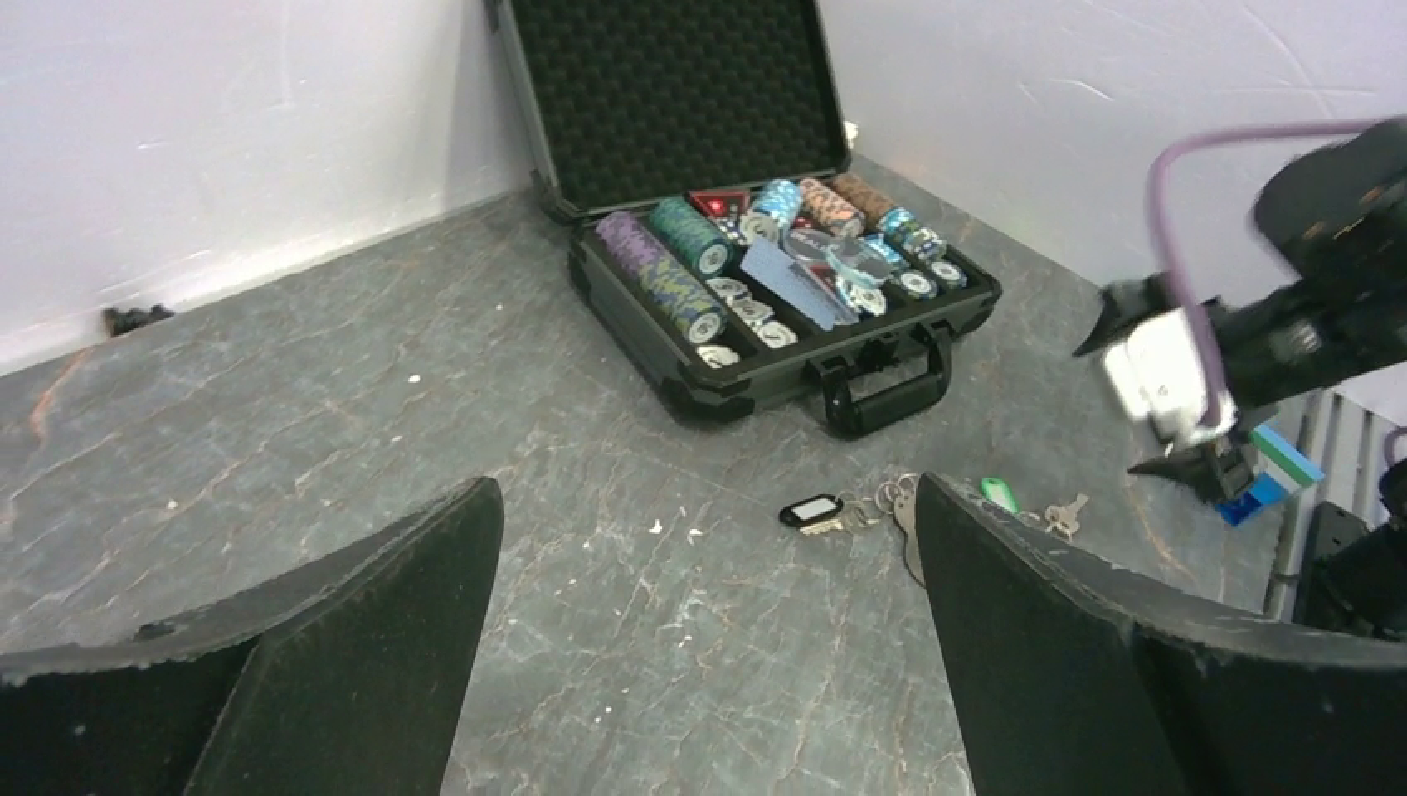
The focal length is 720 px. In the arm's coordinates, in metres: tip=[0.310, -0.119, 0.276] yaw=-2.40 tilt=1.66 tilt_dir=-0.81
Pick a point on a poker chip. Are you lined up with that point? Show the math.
Poker chip: at (715, 355)
Going straight down, the gripper lands: below the picture
Gap right in the picture ≈ 0.041 m
Gap up in the picture ≈ 0.301 m
Picture right, in the arm's axes = (cos(yaw), sin(yaw)) = (cos(-2.40), sin(-2.40)) = (-0.737, -0.675)
Picture up, in the arm's axes = (-sin(yaw), cos(yaw)) = (0.675, -0.737)
Move = gap right × picture right + gap up × picture up = 0.041 × (-0.737, -0.675) + 0.301 × (0.675, -0.737) = (0.173, -0.250) m
Target = tip + move = (0.310, -0.119) + (0.173, -0.250) = (0.483, -0.369) m
Length of the move = √(0.173² + (-0.250)²) = 0.304 m
Lined up (within 0.02 m)? 0.304 ≥ 0.02, so no
